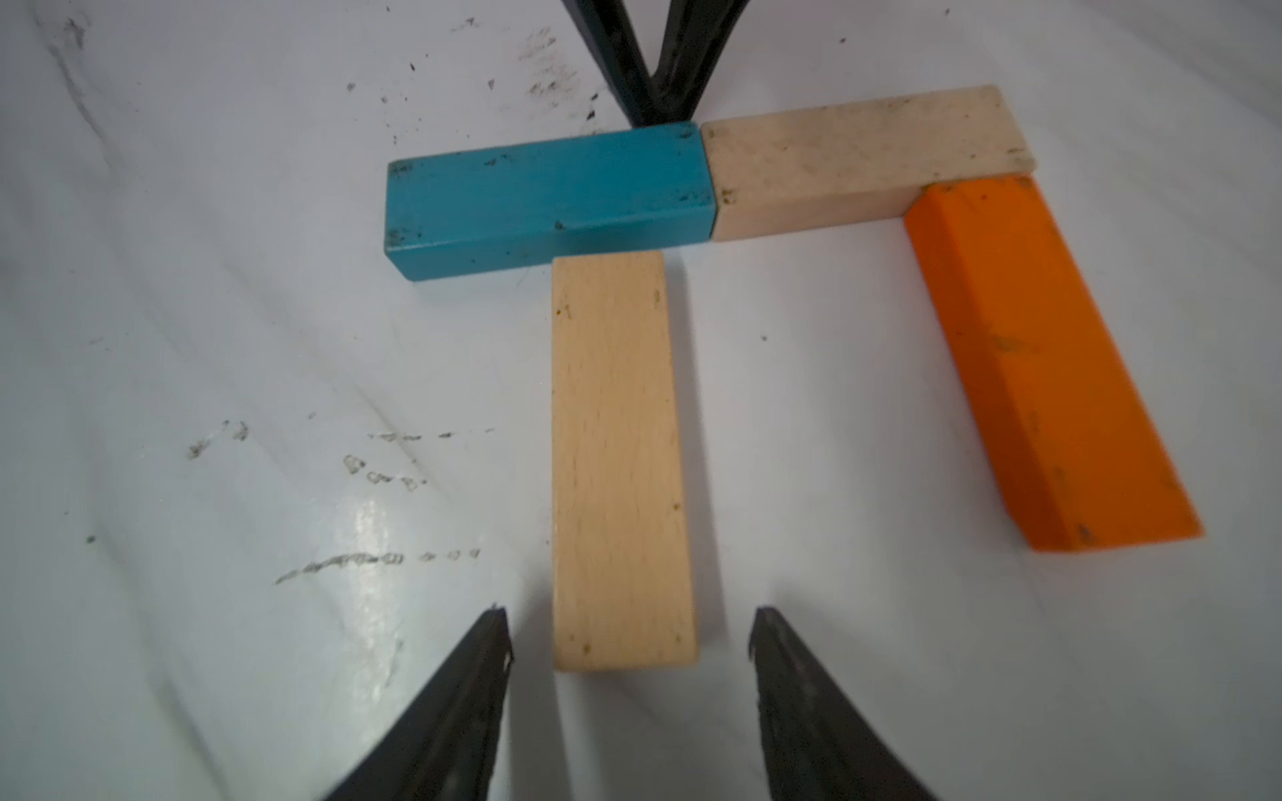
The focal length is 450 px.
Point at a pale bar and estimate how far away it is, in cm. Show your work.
Location: (859, 166)
Edge pixels: (713, 182), (1025, 140)
Size in pixels = sqrt((1025 - 713)^2 + (182 - 140)^2) = 315 px
True size: about 8.9 cm
Distance from the camera = focal length * true size / size in pixels = 450 * 8.9 / 315 = 12.7 cm
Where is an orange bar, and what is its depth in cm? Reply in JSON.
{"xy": [1041, 362], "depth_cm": 10.6}
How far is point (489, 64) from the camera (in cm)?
15.7
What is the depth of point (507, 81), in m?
0.15
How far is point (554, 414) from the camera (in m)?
0.10
